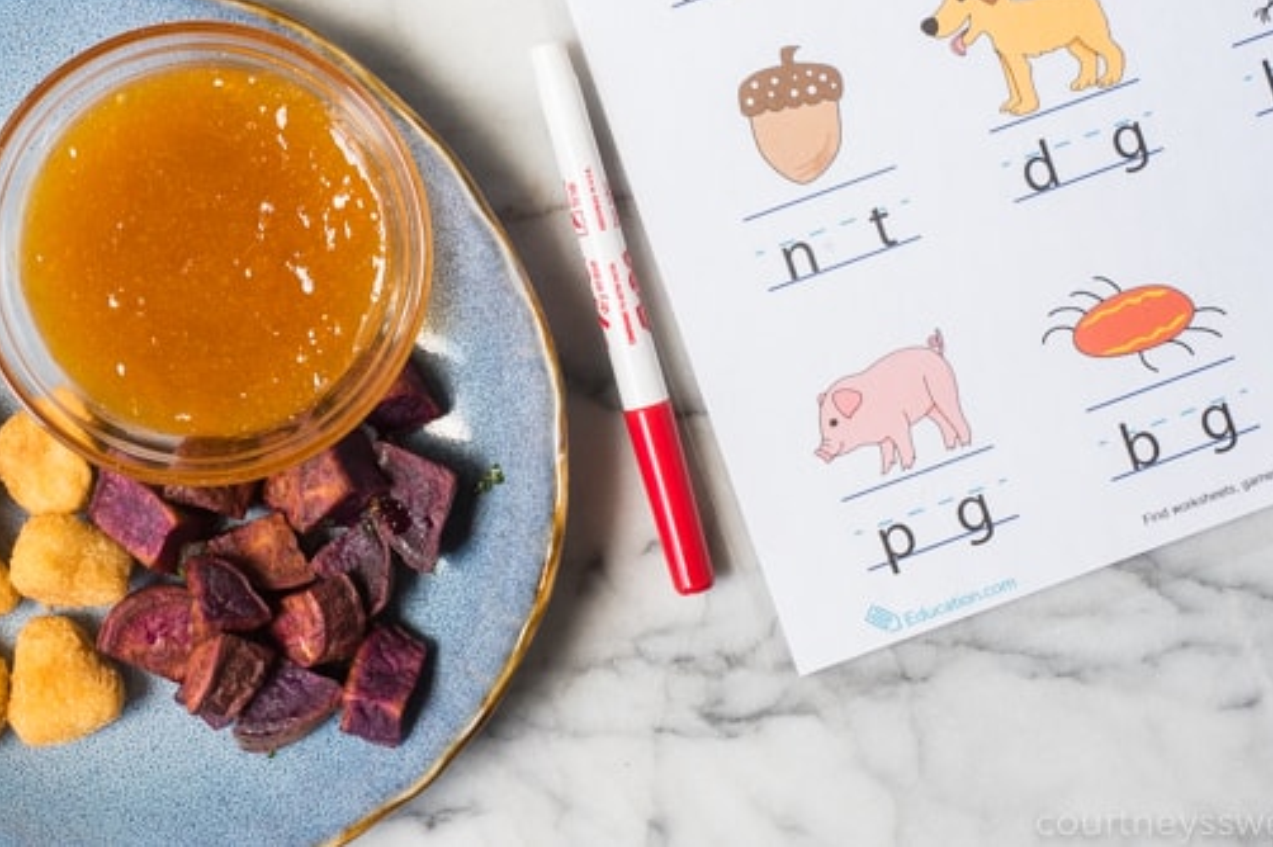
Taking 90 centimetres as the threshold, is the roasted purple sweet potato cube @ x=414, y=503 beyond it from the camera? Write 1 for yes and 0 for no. 0
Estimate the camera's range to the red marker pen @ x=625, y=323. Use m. 0.576 metres
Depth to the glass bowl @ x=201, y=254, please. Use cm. 54.4 centimetres
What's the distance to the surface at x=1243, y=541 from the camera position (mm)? 599 millimetres
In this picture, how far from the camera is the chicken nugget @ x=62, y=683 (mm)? 562 millimetres
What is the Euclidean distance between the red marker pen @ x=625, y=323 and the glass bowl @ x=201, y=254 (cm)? 10.7 centimetres
